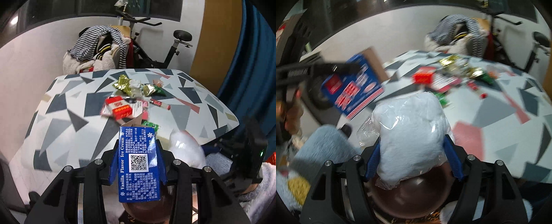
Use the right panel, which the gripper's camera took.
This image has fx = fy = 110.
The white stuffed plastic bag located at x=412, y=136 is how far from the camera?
It's about 10.0 cm away.
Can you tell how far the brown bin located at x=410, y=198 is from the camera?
11.7 cm from the camera.
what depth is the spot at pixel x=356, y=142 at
It's about 82.7 cm away.
